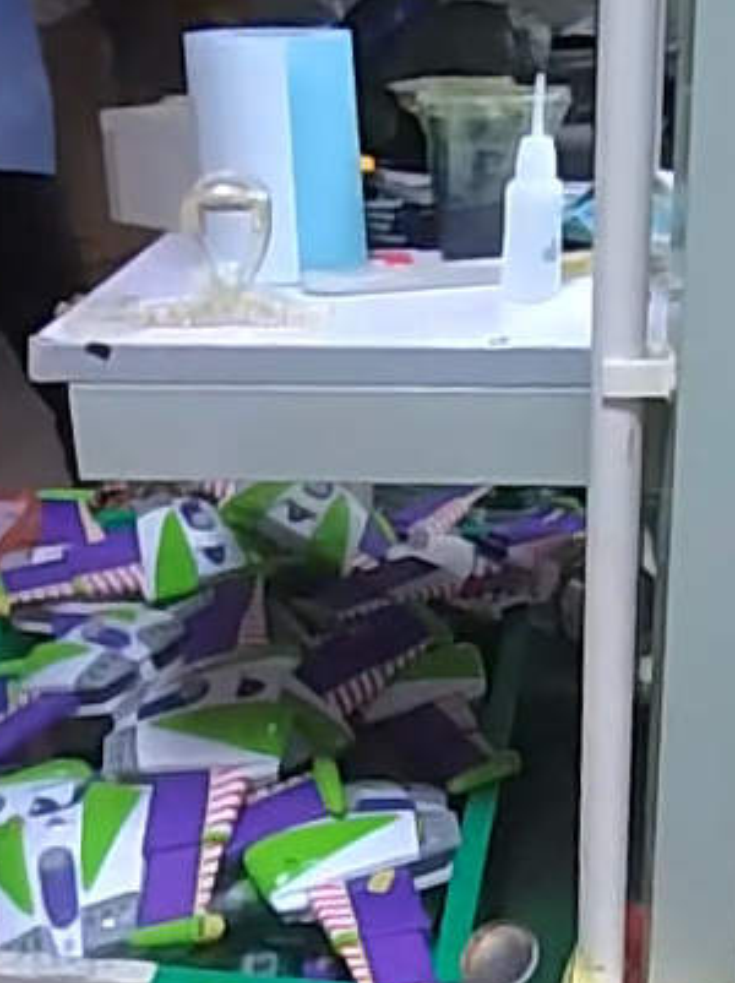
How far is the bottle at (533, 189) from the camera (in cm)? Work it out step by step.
Endpoints: (538, 73), (530, 305)
Actual size ≈ 9.8 cm
Size in the image = √((538 - 530)² + (305 - 73)²) = 232 px
Focal length ≈ 1370 px
Depth = focal length · actual size / size in the image = 1370 · 9.8 / 232 = 57.9 cm
